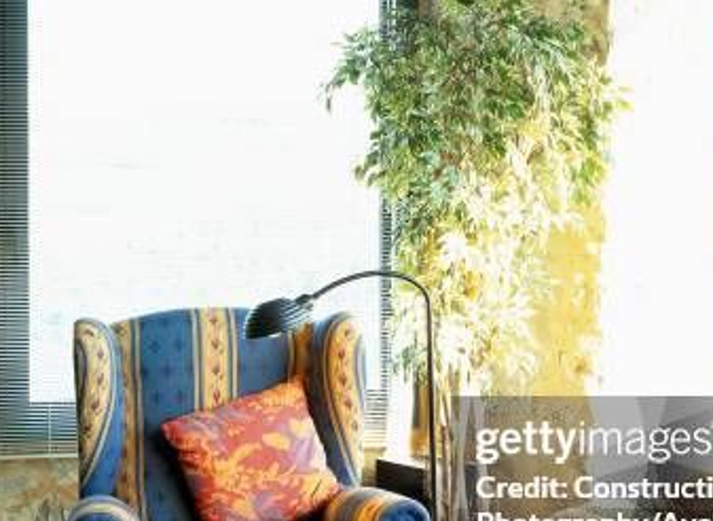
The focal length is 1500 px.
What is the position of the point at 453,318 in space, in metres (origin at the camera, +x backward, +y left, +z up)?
(-4.16, -0.27, -0.16)

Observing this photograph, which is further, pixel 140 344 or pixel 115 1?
pixel 115 1

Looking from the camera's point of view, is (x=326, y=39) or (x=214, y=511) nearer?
(x=214, y=511)

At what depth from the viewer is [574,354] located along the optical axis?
4.50 metres

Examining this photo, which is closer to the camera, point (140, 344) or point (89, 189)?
point (140, 344)

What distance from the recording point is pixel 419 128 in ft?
13.3

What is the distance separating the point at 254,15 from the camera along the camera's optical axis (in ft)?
16.3

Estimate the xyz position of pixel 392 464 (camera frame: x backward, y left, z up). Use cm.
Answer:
(-474, -11, -65)

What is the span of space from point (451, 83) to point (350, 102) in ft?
3.13

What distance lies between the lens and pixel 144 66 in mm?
4890

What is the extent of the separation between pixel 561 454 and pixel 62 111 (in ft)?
6.30

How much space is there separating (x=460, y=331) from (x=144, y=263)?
122 cm

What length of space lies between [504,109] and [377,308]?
1.21 meters

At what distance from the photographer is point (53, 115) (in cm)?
481

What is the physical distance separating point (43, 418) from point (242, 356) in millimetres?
944

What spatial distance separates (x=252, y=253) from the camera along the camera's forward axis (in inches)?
194

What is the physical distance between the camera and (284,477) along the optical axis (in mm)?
3906

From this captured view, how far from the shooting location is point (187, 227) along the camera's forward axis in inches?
192

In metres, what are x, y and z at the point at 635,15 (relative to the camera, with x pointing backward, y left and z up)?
(-4.42, -0.82, 0.71)

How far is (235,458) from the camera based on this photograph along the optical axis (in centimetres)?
388

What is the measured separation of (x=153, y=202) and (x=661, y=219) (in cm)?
162
